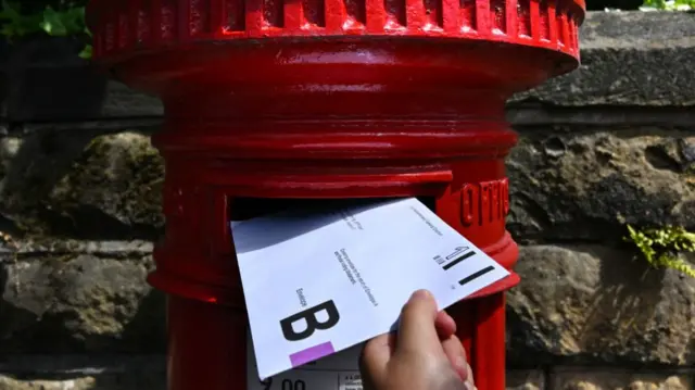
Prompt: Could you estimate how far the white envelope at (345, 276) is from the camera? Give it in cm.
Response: 85.4cm

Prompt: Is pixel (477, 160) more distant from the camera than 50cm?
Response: yes

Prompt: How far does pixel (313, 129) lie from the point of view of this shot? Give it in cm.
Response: 88.7cm

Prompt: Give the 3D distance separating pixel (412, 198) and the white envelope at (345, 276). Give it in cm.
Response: 11.2cm

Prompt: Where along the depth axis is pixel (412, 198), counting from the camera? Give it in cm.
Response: 92.4cm

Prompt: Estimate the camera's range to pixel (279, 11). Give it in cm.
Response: 82.5cm

